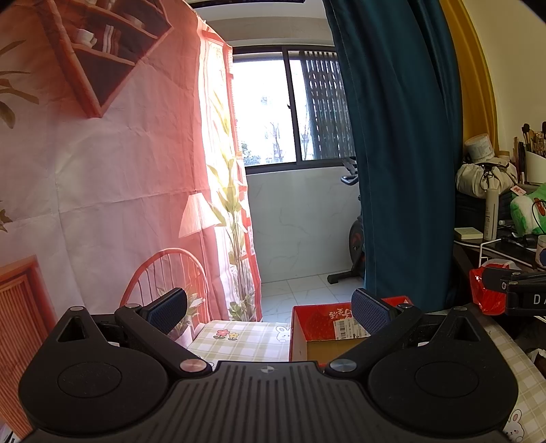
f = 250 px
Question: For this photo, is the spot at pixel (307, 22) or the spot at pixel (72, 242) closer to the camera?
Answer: the spot at pixel (72, 242)

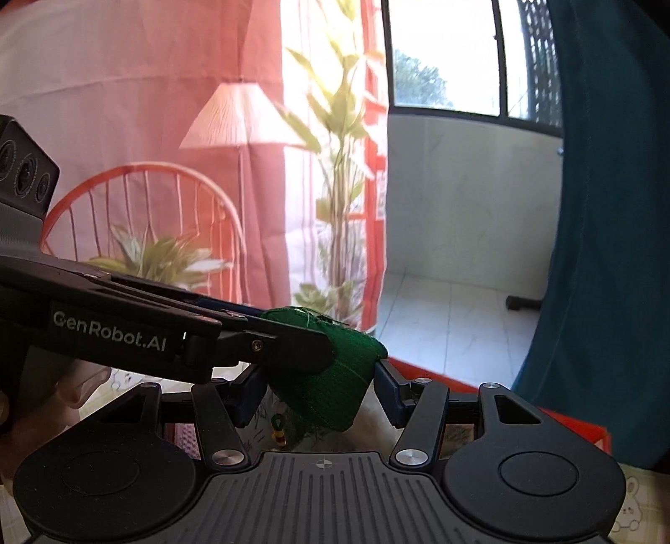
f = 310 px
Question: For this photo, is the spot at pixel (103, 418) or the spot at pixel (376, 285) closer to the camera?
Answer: the spot at pixel (103, 418)

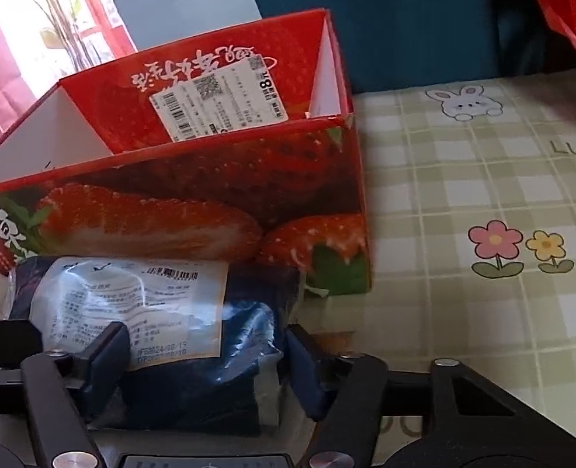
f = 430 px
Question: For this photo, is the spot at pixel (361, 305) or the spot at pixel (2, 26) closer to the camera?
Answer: the spot at pixel (361, 305)

